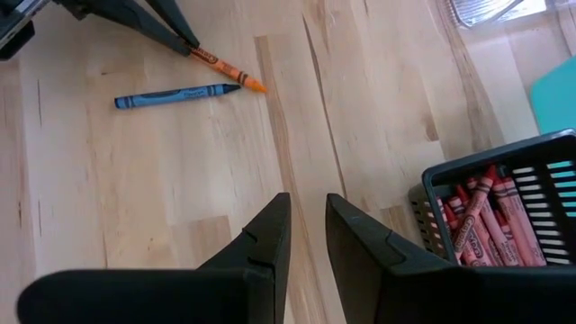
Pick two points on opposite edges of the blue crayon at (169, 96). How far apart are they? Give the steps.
Physical size ≈ 9.2 cm
Edges: (115, 104), (240, 86)
Size in pixels = sqrt((240 - 115)^2 + (104 - 86)^2) = 126 px
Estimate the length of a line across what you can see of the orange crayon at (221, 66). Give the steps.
Physical size ≈ 6.5 cm
Edges: (191, 50), (265, 90)
Size in pixels = sqrt((265 - 191)^2 + (90 - 50)^2) = 84 px
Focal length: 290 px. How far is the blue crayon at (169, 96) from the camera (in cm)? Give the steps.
Distance from the camera = focal length * physical size / size in pixels = 290 * 9.2 / 126 = 21.2 cm
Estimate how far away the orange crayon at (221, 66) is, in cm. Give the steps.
Distance from the camera = focal length * physical size / size in pixels = 290 * 6.5 / 84 = 22.4 cm
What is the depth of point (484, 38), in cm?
25.3
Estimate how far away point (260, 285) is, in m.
0.038
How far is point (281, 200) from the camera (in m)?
0.098
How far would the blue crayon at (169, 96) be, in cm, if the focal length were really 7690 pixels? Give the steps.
Distance from the camera = focal length * physical size / size in pixels = 7690 * 9.2 / 126 = 561.5 cm
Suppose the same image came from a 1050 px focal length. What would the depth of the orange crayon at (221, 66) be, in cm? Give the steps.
Distance from the camera = focal length * physical size / size in pixels = 1050 * 6.5 / 84 = 81.2 cm
